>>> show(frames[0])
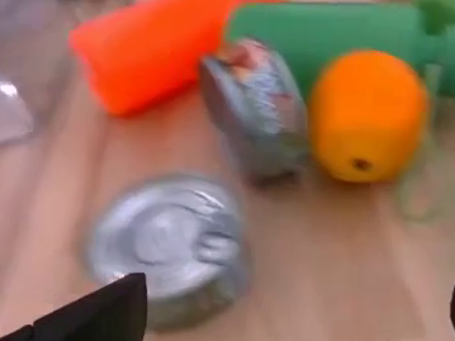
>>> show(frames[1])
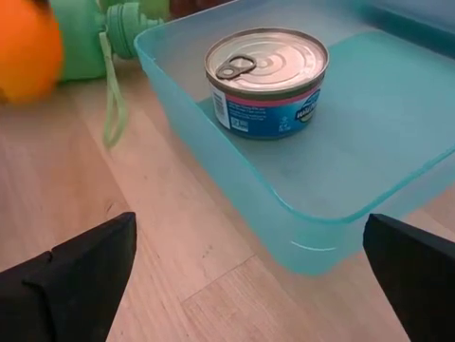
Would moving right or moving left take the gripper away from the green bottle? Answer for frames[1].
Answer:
right
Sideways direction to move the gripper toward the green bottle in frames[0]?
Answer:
right
